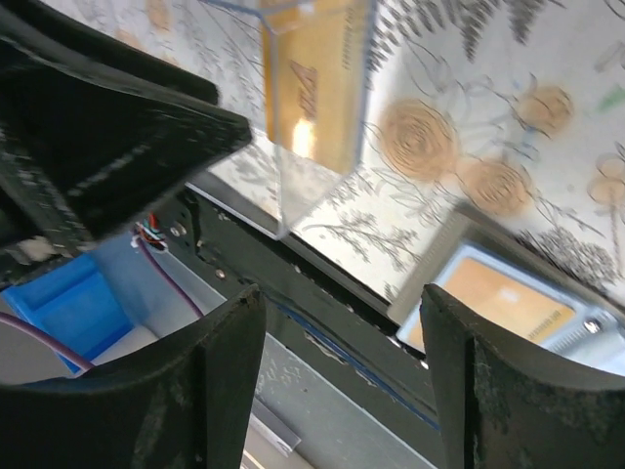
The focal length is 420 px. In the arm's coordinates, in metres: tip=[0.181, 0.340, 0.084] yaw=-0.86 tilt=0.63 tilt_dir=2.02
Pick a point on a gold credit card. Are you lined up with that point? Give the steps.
Gold credit card: at (315, 38)
Spot straight below the gripper: (442, 185)
Error right in the picture ~ -0.065 m
Error up in the picture ~ 0.057 m
Picture right, in the arm's axes = (cos(yaw), sin(yaw)) = (cos(-0.86), sin(-0.86)) = (0.652, -0.758)
Picture up, in the arm's axes = (-sin(yaw), cos(yaw)) = (0.758, 0.652)
Move = error right * picture right + error up * picture up = -0.065 * (0.652, -0.758) + 0.057 * (0.758, 0.652) = (0.001, 0.086) m
Target = tip + move = (0.181, 0.340) + (0.001, 0.086) = (0.182, 0.426) m
Length of the move = sqrt(0.001**2 + 0.086**2) = 0.086 m
Lined up (within 0.02 m)? 0.086 >= 0.02, so no
